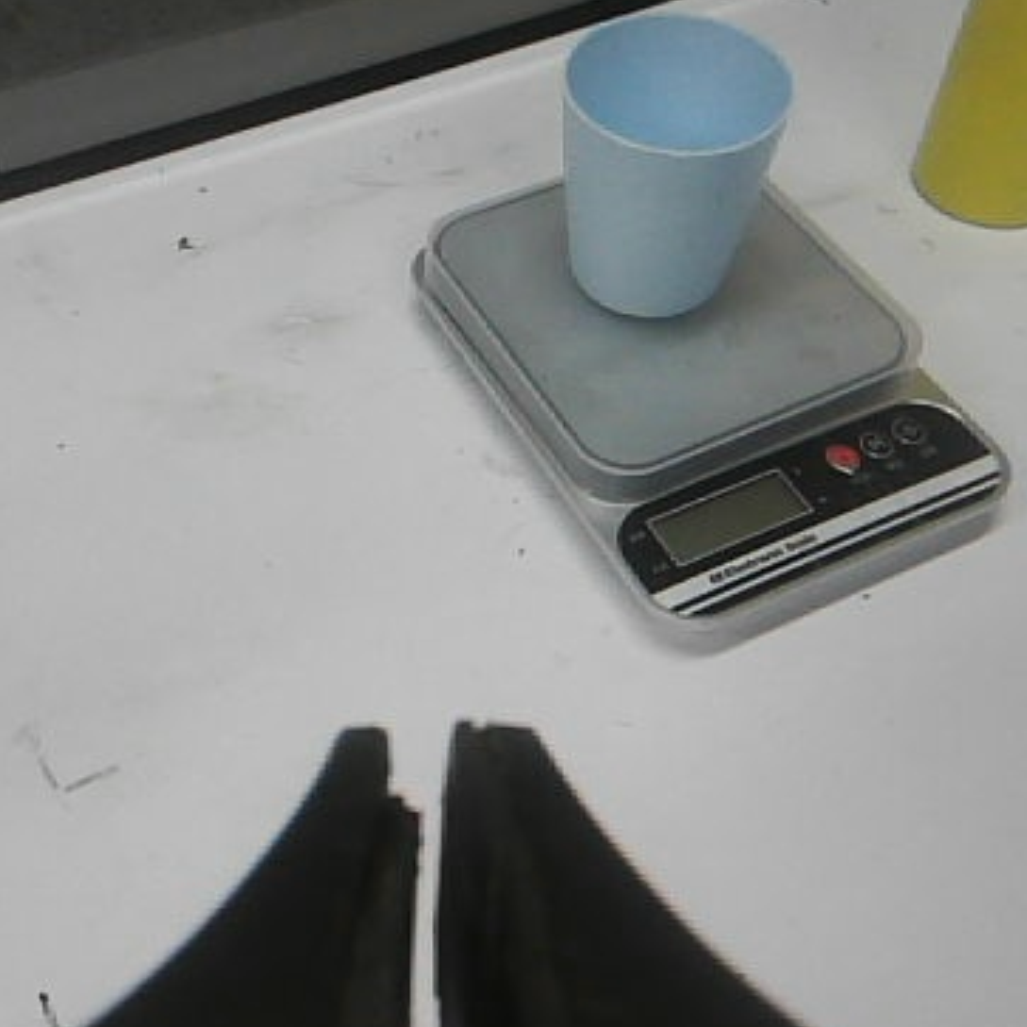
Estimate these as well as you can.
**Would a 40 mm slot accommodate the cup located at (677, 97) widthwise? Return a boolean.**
False

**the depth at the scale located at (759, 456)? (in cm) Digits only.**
48.1

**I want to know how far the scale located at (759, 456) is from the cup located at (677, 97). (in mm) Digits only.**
129

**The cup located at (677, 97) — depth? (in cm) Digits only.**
48.6

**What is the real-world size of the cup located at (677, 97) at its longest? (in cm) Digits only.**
9.9

